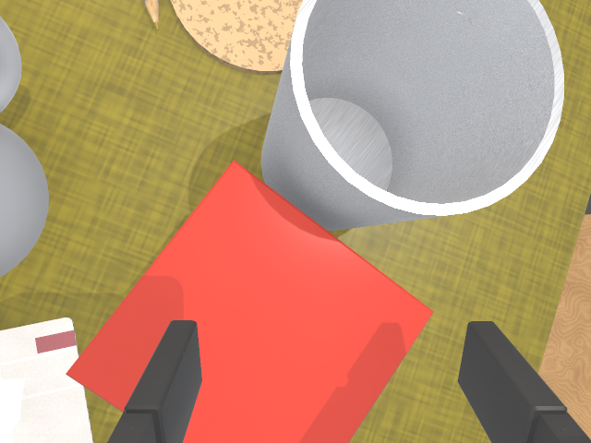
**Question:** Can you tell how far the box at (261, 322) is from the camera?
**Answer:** around 12.5 centimeters

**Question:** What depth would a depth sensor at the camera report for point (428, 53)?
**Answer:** around 14.7 centimeters

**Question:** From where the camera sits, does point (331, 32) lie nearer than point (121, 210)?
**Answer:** yep

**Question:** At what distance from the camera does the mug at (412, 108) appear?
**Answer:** around 17.9 centimeters

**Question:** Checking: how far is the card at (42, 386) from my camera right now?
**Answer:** around 18.4 centimeters

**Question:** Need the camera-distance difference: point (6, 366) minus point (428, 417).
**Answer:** around -3.1 centimeters

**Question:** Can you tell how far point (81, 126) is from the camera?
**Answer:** around 19.4 centimeters

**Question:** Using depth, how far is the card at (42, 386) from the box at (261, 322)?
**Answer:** around 13.4 centimeters

